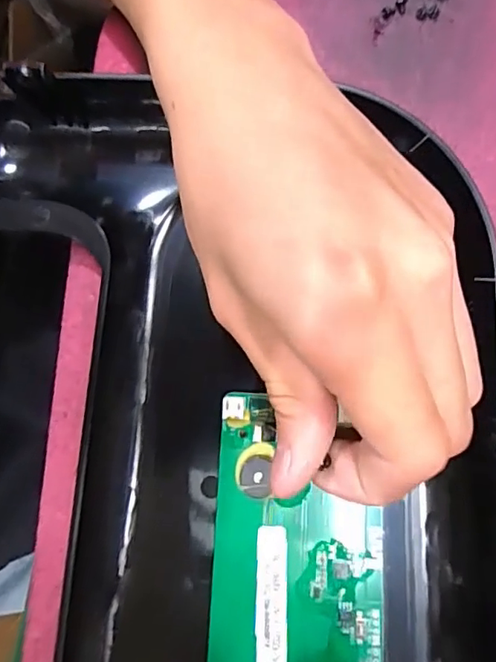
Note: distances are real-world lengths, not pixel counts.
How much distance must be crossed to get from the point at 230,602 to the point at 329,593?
0.035 meters

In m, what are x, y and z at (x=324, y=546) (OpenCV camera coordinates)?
(0.029, 0.074, 0.208)

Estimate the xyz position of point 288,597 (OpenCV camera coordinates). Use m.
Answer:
(0.015, 0.090, 0.209)

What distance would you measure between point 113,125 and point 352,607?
0.671 feet

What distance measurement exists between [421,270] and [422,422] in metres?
0.034

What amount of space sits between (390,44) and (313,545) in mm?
213

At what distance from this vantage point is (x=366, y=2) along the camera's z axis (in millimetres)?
224

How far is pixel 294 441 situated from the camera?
0.151m

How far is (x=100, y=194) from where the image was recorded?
0.223 m

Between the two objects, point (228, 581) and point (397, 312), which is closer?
point (397, 312)

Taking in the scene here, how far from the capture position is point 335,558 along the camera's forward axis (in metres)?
0.208

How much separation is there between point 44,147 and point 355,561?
202 mm

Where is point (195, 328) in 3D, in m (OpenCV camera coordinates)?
(-0.031, -0.005, 0.334)

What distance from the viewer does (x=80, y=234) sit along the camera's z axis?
8.27 inches

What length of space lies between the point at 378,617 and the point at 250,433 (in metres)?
0.076

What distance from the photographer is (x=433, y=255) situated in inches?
4.68

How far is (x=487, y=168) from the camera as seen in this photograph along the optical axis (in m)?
0.215

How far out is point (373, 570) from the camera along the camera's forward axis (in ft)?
0.685

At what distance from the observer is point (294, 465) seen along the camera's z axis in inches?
5.94
